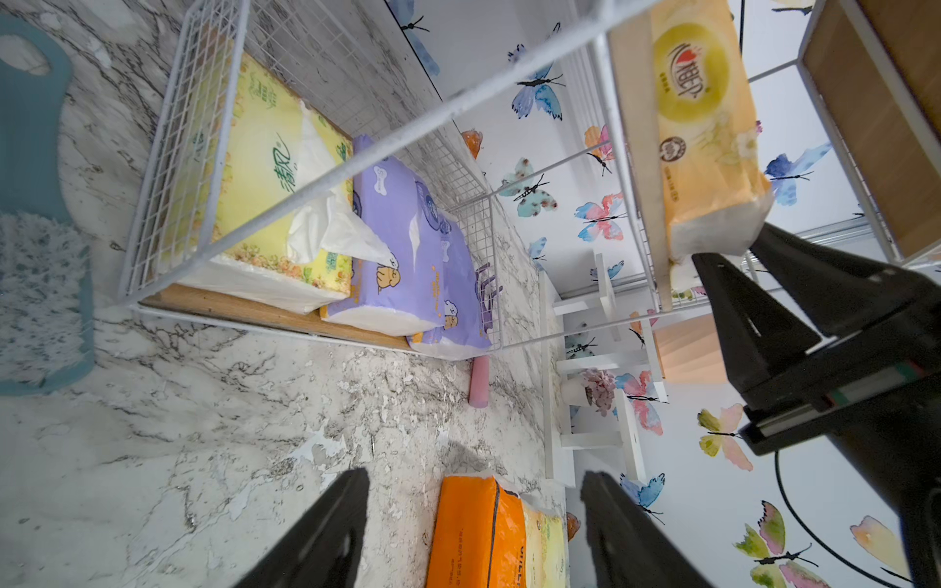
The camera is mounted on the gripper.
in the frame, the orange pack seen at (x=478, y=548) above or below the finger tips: below
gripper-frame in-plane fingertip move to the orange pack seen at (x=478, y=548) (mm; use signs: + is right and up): 4, -242
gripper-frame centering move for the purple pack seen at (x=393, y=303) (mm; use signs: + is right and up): -60, -25
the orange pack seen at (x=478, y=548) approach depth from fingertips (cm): 11.4
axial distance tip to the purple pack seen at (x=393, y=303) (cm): 15.5
